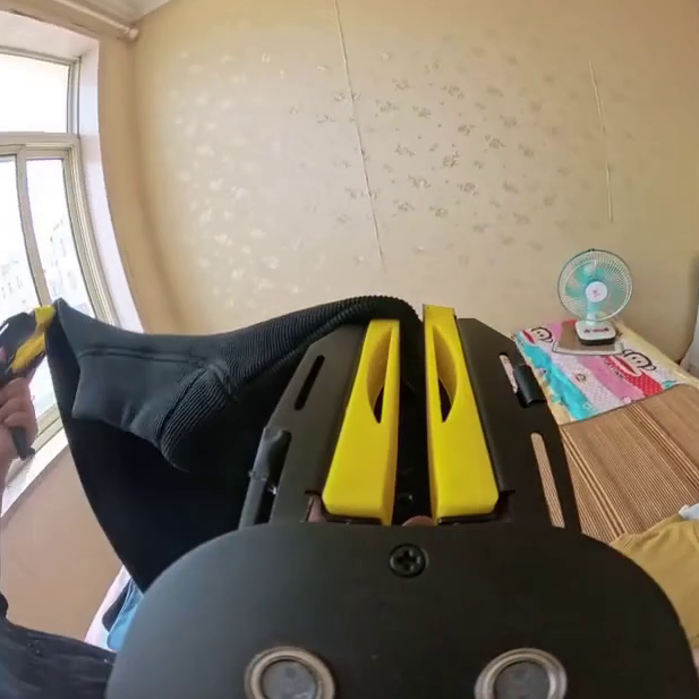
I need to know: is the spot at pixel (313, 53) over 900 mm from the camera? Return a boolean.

true

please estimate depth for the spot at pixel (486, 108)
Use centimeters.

approximately 135.9 cm

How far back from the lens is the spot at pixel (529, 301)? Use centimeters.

approximately 183.6 cm

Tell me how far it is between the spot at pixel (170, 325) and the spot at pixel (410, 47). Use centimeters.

approximately 245.9 cm

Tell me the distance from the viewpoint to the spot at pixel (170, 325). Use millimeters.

approximately 2217 mm

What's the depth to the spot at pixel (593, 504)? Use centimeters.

approximately 79.4 cm

